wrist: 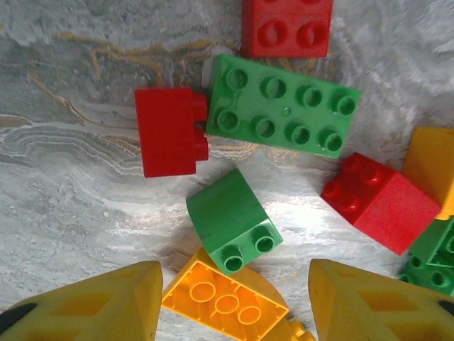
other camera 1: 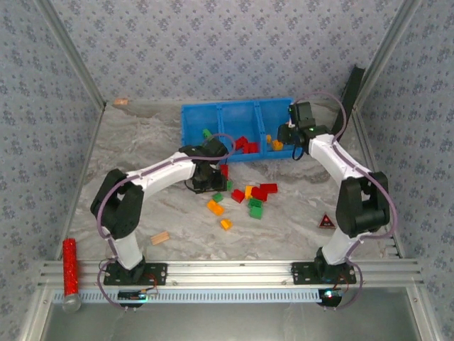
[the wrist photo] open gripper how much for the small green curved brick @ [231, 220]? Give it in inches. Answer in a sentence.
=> The small green curved brick @ [231, 220] is roughly 1.2 inches across.
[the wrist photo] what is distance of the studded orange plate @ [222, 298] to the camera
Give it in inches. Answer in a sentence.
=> The studded orange plate @ [222, 298] lies at roughly 5.8 inches from the camera.
